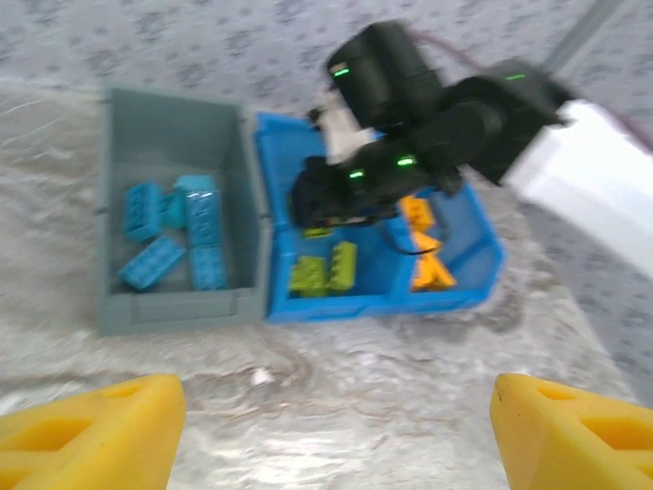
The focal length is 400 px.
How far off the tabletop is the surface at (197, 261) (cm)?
Its height is 2.5 cm.
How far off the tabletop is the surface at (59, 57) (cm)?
Its height is 3.4 cm.
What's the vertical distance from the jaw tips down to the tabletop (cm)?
I'd estimate 33.3 cm.
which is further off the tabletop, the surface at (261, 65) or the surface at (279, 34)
The surface at (279, 34) is higher.
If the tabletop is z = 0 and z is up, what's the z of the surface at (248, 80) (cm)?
It's 4.0 cm up.
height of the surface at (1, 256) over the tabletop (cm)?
It's 0.0 cm up.
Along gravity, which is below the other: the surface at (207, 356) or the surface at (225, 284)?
The surface at (207, 356) is lower.
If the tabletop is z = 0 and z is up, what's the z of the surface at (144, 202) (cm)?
It's 2.9 cm up.
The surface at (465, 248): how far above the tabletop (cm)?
Its height is 6.7 cm.
